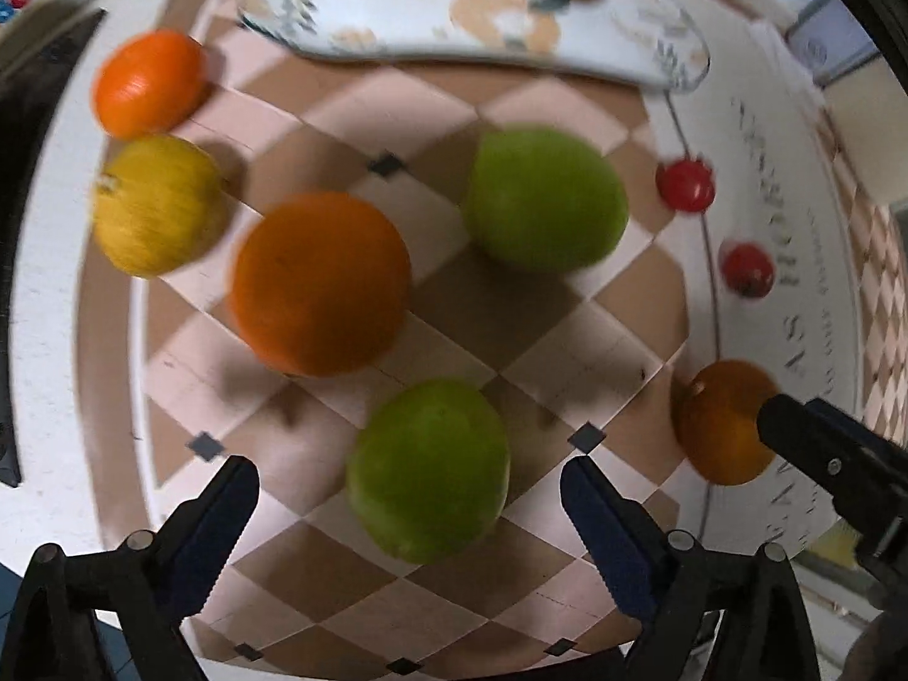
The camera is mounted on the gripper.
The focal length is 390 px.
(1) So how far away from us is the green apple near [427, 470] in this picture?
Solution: roughly 10.2 centimetres
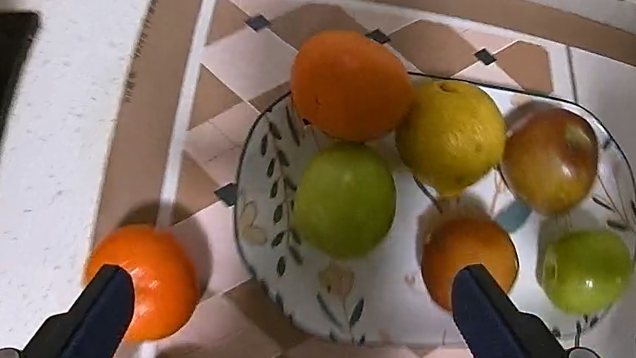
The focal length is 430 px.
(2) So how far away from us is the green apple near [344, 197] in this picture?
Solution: roughly 19.8 centimetres
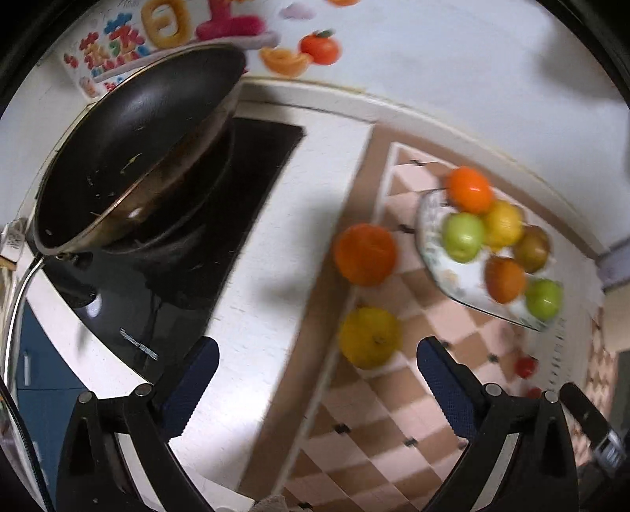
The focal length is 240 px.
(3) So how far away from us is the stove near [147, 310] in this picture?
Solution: roughly 23.4 centimetres
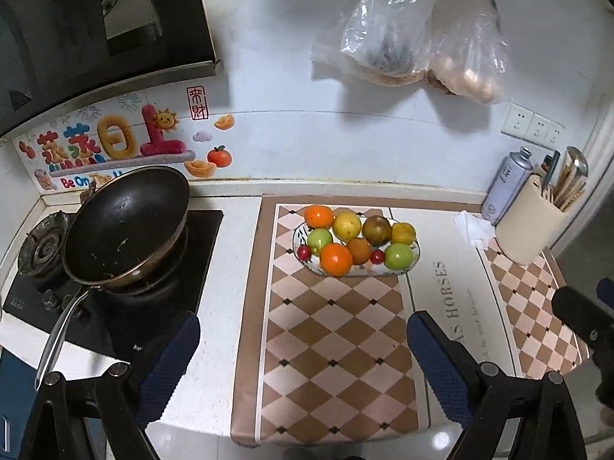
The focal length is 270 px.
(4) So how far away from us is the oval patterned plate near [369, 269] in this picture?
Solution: roughly 52.6 centimetres
